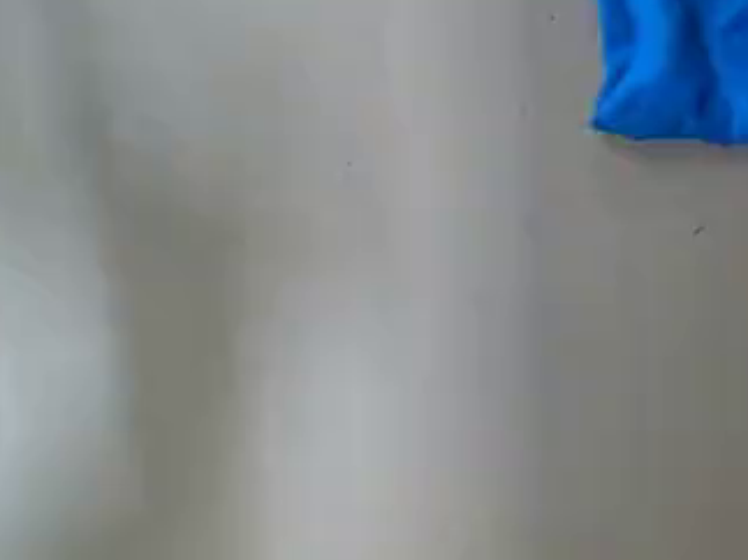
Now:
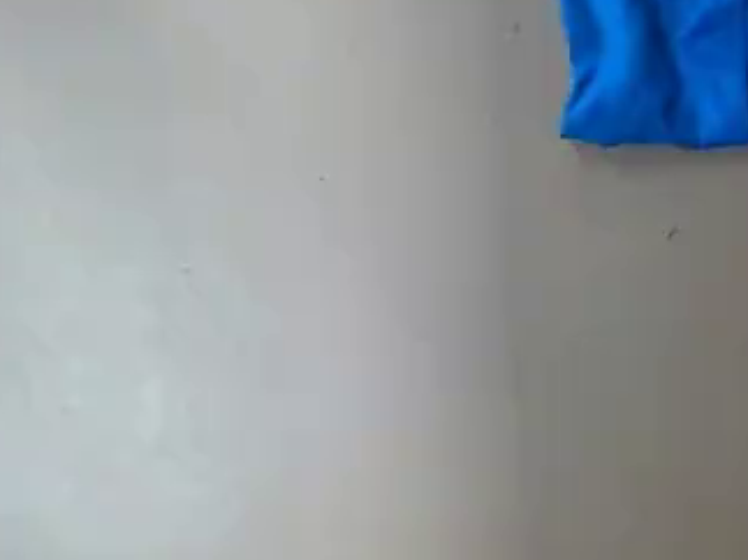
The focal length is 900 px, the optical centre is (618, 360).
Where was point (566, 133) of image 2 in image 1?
[597, 125]
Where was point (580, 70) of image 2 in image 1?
[614, 62]
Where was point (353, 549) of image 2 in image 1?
[366, 536]
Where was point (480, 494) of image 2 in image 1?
[496, 484]
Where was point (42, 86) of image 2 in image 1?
[70, 60]
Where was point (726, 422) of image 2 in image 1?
[745, 420]
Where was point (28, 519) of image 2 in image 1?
[41, 496]
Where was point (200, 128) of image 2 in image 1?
[227, 107]
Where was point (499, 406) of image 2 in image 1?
[518, 397]
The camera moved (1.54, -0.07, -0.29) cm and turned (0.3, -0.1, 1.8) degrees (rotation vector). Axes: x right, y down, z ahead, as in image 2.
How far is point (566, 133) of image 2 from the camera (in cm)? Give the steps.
Same point in image 1: (597, 125)
Lens distortion: small
With the camera's turn undone = (597, 125) rotated by (-0.3, 0.1, -1.8) degrees = (591, 131)
Disparity in x = 591 − 566 = 25 px
Pixels from centre = 591 − 618 = -27 px
Depth = (focal length × move right − pixels from centre × move ahead) / disparity = (900 × 1.54 − (-27) × (-0.29)) / 25 = (1386 − 7.83) / 25 = 1378.17 / 25 = 55.1 cm
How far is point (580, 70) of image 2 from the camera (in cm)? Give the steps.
Same point in image 1: (614, 62)
Lens distortion: small
With the camera's turn undone = (614, 62) rotated by (-0.3, 0.1, -1.8) degrees = (606, 67)
Disparity in x = 606 − 580 = 26 px
Pixels from centre = 606 − 618 = -12 px
Depth = (focal length × move right − pixels from centre × move ahead) / disparity = (900 × 1.54 − (-12) × (-0.29)) / 26 = (1386 − 3.48) / 26 = 1382.52 / 26 = 53.2 cm
